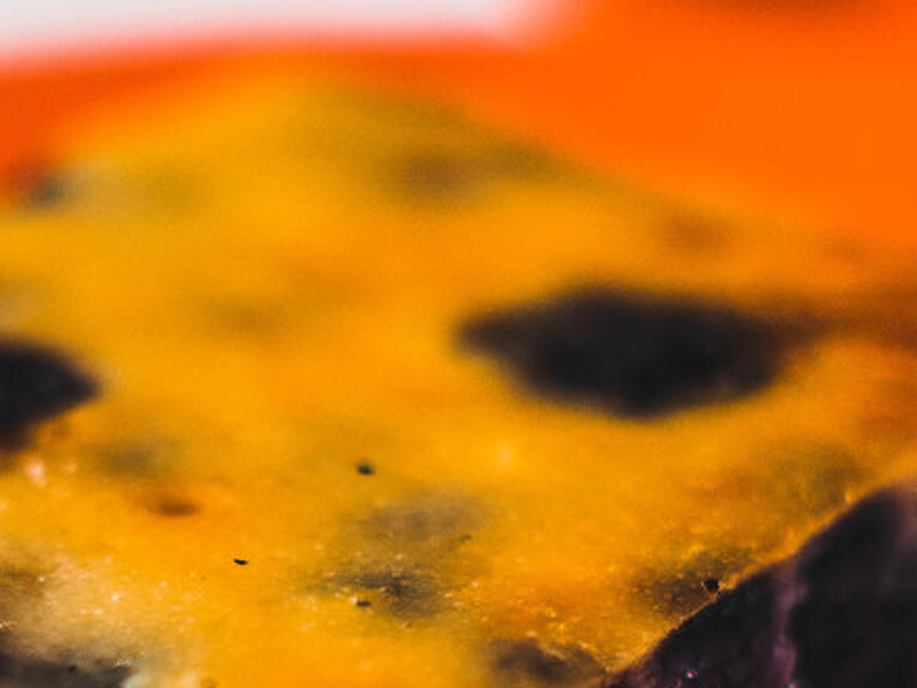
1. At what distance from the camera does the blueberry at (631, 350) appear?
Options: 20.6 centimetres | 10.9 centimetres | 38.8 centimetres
20.6 centimetres
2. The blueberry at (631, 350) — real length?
1.7 centimetres
